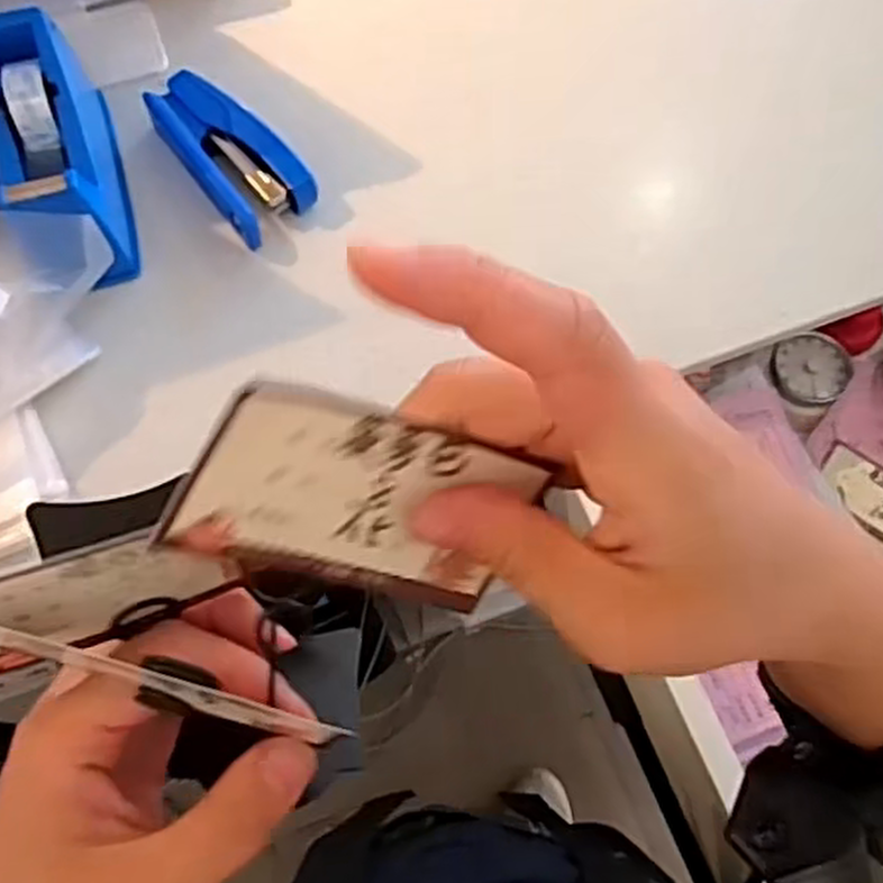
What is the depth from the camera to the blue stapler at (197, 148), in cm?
54.5
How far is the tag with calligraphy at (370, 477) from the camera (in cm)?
21.1
